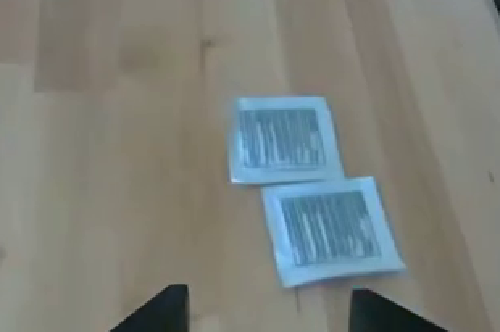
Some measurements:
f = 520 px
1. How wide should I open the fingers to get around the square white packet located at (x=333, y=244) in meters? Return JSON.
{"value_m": 0.056}
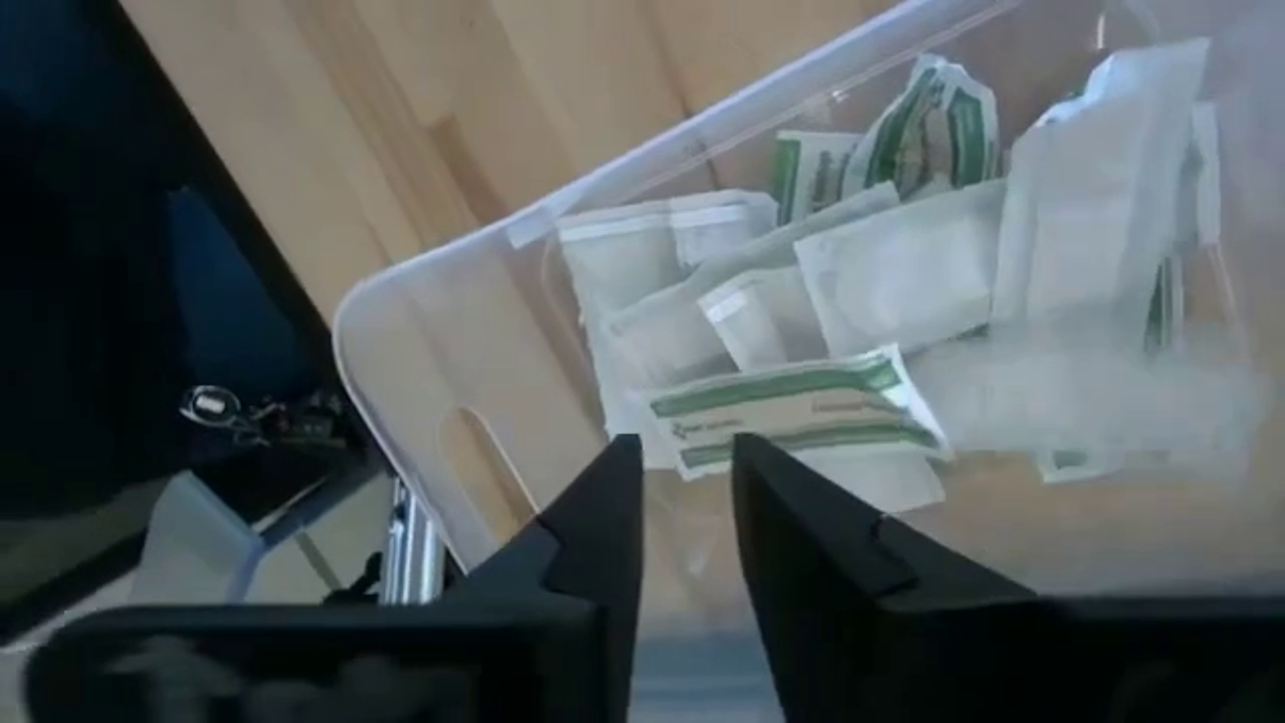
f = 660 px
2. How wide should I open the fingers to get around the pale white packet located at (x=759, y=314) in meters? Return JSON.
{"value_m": 0.027}
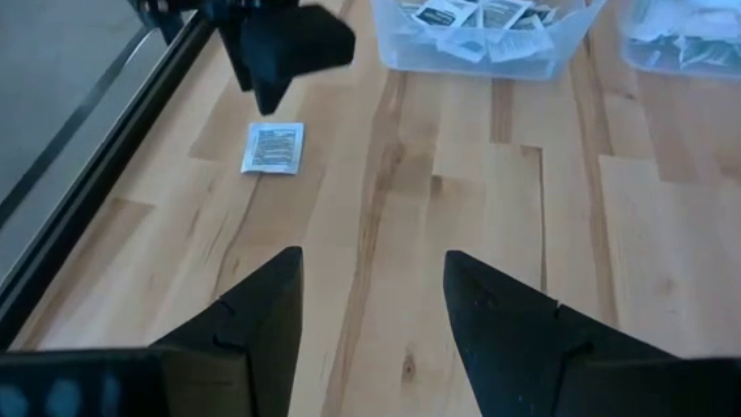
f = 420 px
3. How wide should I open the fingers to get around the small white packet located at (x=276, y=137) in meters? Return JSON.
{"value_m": 0.050}
